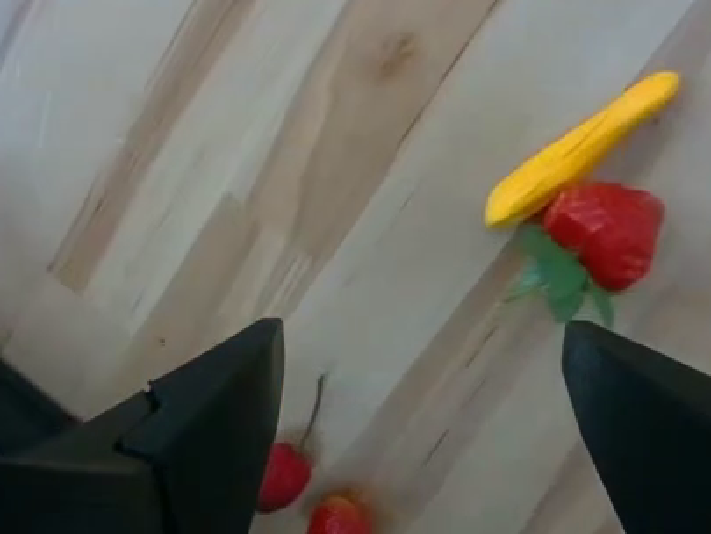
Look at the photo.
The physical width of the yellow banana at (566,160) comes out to 12 millimeters.
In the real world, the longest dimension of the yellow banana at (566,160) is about 68 millimeters.
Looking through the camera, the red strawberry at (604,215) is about 156 millimeters away.
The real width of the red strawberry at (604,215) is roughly 29 millimeters.
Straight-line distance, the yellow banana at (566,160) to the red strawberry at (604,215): 20 millimeters.
